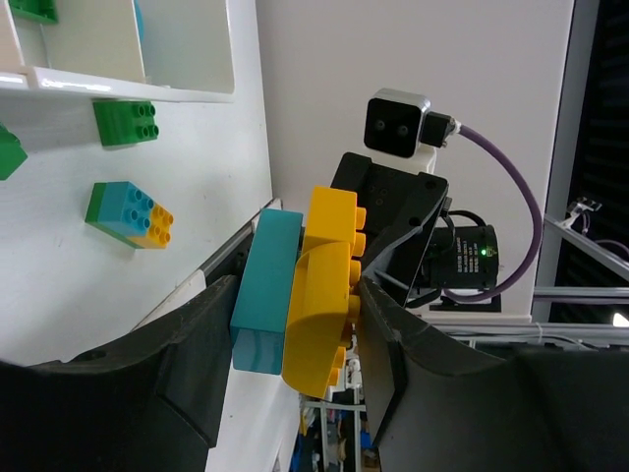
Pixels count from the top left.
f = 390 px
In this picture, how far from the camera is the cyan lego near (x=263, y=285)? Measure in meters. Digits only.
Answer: 0.143
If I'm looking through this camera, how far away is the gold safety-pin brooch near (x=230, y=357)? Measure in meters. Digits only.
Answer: no gold safety-pin brooch in view
